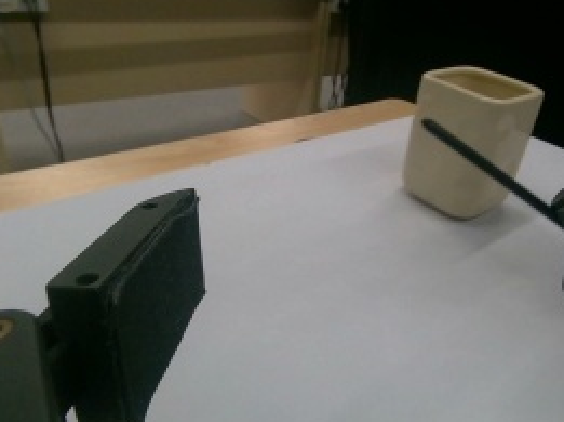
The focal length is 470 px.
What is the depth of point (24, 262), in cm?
29.2
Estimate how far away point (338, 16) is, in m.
1.807
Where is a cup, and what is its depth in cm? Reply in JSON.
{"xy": [476, 100], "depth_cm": 34.7}
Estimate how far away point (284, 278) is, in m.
0.310
